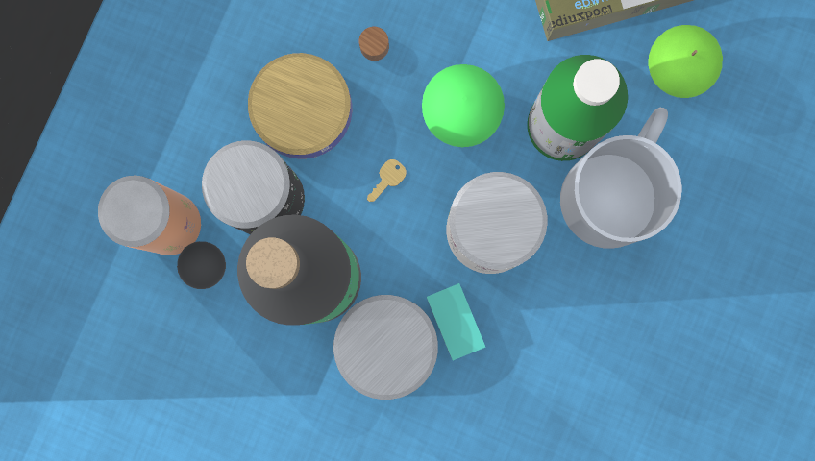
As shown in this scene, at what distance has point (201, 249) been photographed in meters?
0.962

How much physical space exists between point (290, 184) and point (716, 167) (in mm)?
367

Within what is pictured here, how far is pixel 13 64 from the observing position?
4.889 feet

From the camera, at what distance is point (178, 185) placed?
39.41 inches

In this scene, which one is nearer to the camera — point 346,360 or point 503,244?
point 503,244

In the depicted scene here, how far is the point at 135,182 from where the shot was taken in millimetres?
866

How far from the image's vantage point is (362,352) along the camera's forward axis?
95.5 cm

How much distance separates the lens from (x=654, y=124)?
919 mm

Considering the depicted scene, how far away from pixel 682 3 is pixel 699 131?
110mm

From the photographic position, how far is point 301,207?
3.212ft

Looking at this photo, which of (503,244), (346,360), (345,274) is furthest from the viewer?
(346,360)

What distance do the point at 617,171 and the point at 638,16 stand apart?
0.135 m

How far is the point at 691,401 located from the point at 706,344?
0.050 m

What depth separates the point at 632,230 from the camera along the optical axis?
38.98 inches

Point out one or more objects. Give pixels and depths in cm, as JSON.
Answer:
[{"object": "bottle", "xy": [577, 107], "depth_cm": 83.6}, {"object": "can", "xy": [300, 106], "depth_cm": 96.9}]

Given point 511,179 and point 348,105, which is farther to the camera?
point 348,105

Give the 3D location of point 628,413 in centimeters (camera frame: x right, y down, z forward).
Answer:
(18.4, 15.3, 98.4)

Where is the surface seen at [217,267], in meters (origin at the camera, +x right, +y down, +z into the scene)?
(-0.155, 0.030, 0.964)
